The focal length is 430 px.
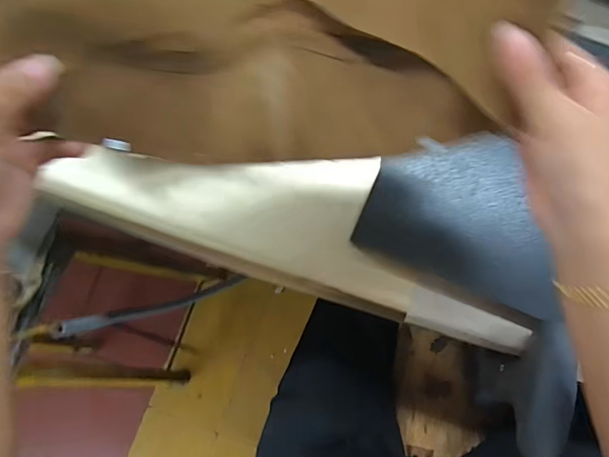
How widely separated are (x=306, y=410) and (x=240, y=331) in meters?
0.597

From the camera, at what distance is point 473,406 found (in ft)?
1.852

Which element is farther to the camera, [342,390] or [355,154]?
[342,390]

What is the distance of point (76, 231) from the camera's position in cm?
71.5

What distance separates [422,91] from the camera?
0.876ft

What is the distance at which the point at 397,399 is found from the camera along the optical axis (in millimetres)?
585

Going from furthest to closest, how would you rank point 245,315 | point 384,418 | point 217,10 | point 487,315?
point 245,315 → point 384,418 → point 487,315 → point 217,10

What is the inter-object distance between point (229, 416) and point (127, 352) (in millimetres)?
317

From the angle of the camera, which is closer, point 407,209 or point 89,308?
point 407,209

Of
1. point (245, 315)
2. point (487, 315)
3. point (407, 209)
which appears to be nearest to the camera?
point (487, 315)

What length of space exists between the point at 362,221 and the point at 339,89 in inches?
7.08

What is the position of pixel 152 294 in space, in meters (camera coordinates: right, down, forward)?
(-0.426, 0.196, 1.317)

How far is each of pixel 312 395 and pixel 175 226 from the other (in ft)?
1.006

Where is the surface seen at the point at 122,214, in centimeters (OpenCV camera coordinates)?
(-18.3, -1.3, 48.0)

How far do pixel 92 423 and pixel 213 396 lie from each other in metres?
0.344

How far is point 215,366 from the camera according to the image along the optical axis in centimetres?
114.9

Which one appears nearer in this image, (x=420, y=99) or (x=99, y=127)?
(x=420, y=99)

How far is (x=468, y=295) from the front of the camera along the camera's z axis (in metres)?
0.395

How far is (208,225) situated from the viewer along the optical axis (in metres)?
0.467

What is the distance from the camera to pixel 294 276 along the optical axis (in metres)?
0.447

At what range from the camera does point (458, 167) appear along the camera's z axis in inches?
16.48

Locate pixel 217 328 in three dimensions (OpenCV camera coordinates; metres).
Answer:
(-0.218, 0.264, 1.156)

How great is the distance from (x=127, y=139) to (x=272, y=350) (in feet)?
3.065
